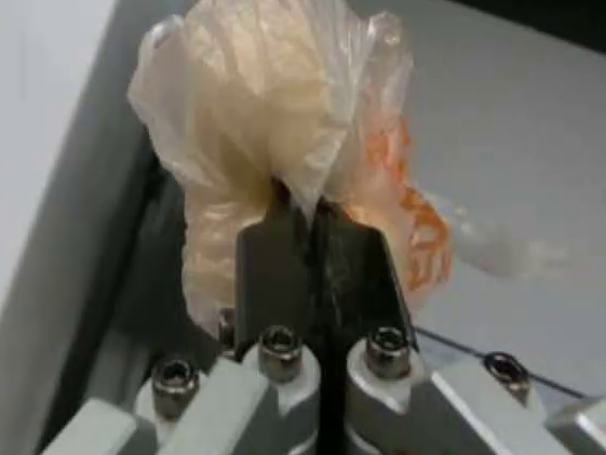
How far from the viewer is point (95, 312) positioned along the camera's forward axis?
0.880m

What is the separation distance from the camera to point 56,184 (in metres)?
0.843

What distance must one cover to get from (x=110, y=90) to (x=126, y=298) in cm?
28.6

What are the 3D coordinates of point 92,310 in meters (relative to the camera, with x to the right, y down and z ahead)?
(-0.365, 0.108, 0.882)

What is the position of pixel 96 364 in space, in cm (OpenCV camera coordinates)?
(-36.1, 18.0, 89.1)

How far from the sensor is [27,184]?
825 millimetres

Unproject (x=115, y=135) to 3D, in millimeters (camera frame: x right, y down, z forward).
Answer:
(-364, -132, 984)

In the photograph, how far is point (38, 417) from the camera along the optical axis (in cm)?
96.7

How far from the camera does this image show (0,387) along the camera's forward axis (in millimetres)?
825

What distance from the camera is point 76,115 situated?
0.849 meters

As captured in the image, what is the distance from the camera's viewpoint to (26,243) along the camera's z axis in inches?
31.80

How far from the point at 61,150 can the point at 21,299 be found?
0.641 feet

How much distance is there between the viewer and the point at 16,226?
813 mm

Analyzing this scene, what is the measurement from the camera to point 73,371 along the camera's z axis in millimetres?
875
